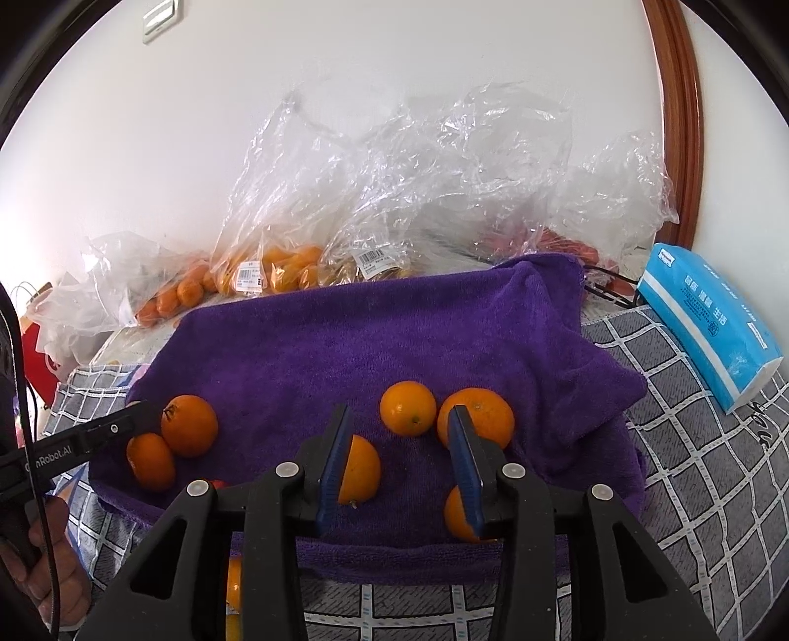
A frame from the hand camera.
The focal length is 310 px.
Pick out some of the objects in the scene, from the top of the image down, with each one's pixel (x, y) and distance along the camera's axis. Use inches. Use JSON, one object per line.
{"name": "clear plastic bag", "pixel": [466, 183], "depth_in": 9.2}
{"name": "clear plastic bag", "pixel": [296, 185], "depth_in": 12.2}
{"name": "clear plastic bag", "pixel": [603, 207], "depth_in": 11.1}
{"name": "orange fruit", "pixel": [197, 271], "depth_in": 14.5}
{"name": "orange fruit", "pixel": [308, 277], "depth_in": 12.6}
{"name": "orange fruit", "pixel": [208, 283], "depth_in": 14.5}
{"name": "orange fruit", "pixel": [190, 291], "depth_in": 13.7}
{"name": "orange fruit", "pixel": [167, 302], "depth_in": 13.2}
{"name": "orange fruit", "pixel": [148, 315], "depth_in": 12.6}
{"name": "purple towel", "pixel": [273, 371], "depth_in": 9.0}
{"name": "orange fruit", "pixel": [407, 408], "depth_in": 6.1}
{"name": "orange fruit", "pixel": [492, 418], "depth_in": 5.6}
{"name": "orange fruit", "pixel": [189, 424], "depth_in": 6.0}
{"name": "orange fruit", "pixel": [361, 481], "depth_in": 5.1}
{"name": "orange fruit", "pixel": [455, 521], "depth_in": 4.3}

